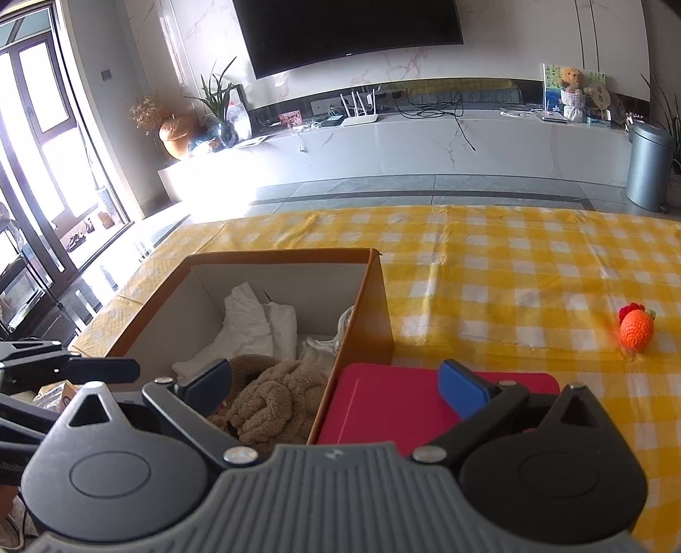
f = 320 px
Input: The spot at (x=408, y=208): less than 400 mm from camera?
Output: No
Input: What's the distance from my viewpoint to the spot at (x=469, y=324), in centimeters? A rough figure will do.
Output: Looks like 30 cm.
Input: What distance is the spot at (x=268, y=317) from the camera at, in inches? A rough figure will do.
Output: Estimated at 12 in.
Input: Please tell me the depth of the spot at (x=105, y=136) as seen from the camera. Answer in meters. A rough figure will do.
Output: About 1.74 m.
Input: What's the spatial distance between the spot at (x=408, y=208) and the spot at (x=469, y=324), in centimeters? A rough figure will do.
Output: Best guess: 26 cm.
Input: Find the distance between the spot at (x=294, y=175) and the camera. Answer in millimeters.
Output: It's roughly 1804 mm from the lens.
